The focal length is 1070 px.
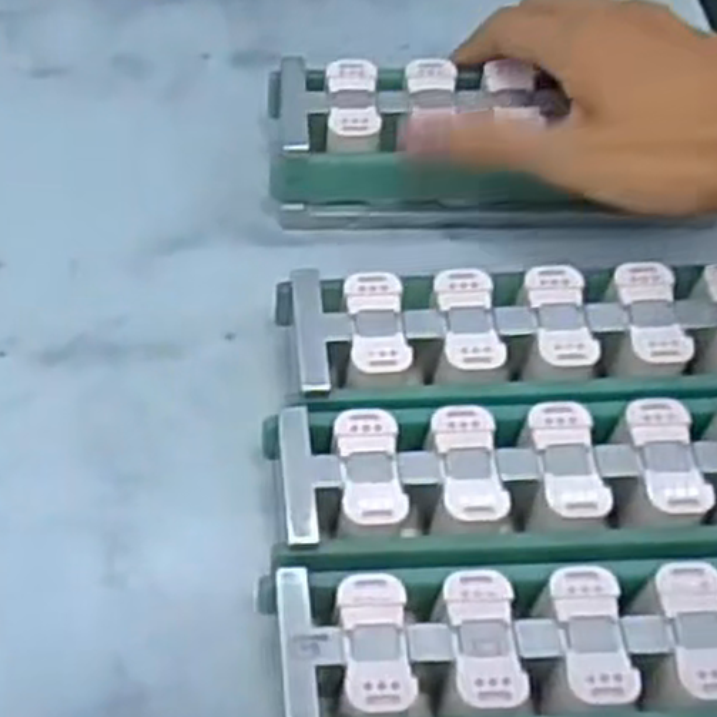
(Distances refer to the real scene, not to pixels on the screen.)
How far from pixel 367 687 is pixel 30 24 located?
38.8 centimetres

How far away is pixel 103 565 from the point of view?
0.372 metres

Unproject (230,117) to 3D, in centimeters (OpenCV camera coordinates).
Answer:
(-6.1, -11.2, 50.8)

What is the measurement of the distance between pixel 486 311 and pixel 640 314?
5.5 centimetres

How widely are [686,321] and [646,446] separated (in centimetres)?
5.9

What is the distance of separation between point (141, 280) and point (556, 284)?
0.169 metres

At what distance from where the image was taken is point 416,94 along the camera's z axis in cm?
46.5

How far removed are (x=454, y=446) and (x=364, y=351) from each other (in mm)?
48

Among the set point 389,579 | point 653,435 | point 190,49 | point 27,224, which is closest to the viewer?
point 389,579

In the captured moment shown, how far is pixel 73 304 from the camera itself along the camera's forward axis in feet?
1.453

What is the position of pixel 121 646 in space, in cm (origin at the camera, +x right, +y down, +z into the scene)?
(-8.1, 9.9, 35.5)

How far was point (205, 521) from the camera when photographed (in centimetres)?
38.9

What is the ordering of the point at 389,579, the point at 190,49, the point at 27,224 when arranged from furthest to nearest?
the point at 190,49
the point at 27,224
the point at 389,579

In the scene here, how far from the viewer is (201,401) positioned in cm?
41.9

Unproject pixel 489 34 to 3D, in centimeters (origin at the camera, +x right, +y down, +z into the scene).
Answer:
(5.2, -13.2, 46.7)

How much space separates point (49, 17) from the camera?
544 mm

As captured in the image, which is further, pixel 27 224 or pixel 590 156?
pixel 27 224

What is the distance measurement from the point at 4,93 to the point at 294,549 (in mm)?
290

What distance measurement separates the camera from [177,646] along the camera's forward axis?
1.175 ft

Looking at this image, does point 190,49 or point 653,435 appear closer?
point 653,435

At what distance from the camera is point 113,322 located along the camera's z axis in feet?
1.437

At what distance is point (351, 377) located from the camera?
15.04 inches

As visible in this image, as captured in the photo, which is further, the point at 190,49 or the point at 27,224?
the point at 190,49
